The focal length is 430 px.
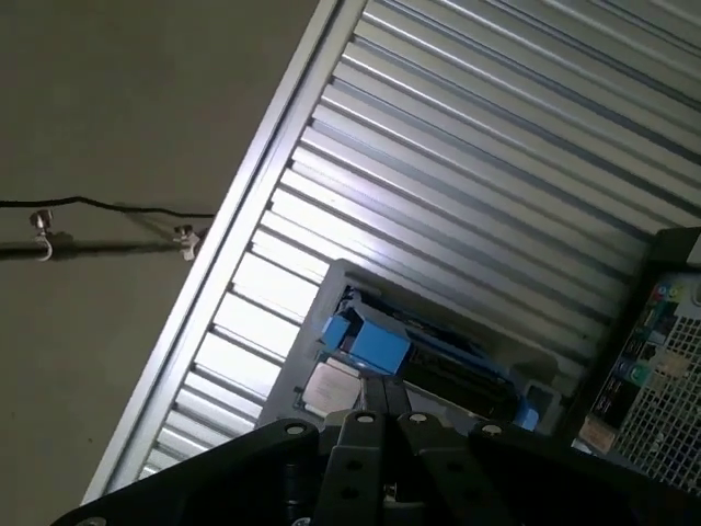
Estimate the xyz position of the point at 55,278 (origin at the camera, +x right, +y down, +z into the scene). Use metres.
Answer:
(-0.820, 0.030, 1.187)

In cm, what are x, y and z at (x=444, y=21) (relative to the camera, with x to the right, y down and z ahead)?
(7.9, -21.1, 36.8)

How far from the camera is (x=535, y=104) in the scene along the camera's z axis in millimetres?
369

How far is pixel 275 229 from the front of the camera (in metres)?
0.38

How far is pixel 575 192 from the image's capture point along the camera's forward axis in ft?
1.22

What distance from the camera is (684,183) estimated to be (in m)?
0.37

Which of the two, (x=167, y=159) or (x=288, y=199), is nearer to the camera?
(x=288, y=199)

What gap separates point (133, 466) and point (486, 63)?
474 mm

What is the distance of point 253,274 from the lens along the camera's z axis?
0.38m

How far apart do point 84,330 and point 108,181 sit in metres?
0.42

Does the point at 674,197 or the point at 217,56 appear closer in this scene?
the point at 674,197

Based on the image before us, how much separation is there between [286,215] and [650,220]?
1.036 feet

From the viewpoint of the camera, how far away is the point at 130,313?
1.19 meters

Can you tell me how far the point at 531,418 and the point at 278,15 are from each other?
1.22 meters

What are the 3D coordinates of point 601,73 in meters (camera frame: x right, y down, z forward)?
(0.215, -0.166, 0.367)

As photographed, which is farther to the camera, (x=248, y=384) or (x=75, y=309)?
(x=75, y=309)

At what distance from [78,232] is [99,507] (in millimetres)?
1314

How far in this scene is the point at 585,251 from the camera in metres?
0.37

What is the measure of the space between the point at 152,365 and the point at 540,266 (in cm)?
35.1

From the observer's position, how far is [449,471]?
87 mm

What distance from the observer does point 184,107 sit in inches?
45.36
